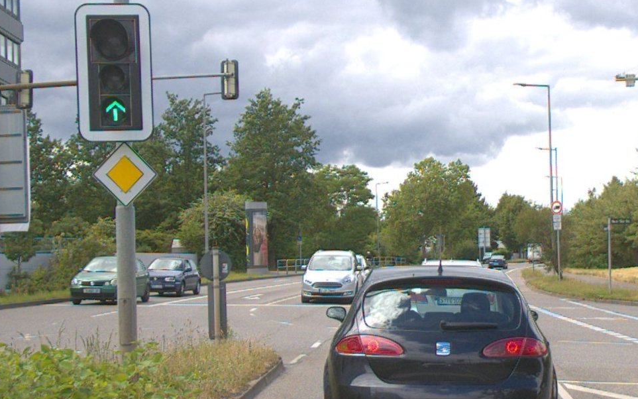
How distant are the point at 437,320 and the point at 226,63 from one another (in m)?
20.7

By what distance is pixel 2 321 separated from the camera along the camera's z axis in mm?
26466

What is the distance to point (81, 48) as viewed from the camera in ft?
31.1

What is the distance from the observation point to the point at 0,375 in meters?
7.59

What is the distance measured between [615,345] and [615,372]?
472 cm

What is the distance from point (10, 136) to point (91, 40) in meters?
25.8

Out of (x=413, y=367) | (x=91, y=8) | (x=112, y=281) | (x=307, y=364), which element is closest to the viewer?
(x=413, y=367)

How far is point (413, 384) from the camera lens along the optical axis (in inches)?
279

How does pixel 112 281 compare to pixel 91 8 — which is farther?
pixel 112 281

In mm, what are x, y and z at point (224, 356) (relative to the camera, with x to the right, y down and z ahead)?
(-1158, 1839, 13248)

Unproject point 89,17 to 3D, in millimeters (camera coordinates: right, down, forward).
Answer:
(-2000, -1514, 9685)

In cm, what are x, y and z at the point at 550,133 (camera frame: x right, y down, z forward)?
(1252, -341, 5717)

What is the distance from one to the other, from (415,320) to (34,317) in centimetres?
2183

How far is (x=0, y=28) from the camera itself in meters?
74.2

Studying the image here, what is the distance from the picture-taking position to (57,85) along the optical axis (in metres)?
28.1

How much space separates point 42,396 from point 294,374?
7090mm

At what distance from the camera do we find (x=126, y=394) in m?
7.11

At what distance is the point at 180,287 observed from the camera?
40.2 metres

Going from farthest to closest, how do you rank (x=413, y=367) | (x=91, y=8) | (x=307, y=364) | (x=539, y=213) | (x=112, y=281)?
(x=539, y=213), (x=112, y=281), (x=307, y=364), (x=91, y=8), (x=413, y=367)

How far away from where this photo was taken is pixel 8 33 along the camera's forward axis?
248ft

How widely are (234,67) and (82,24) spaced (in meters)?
18.3

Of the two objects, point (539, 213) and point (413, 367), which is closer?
point (413, 367)
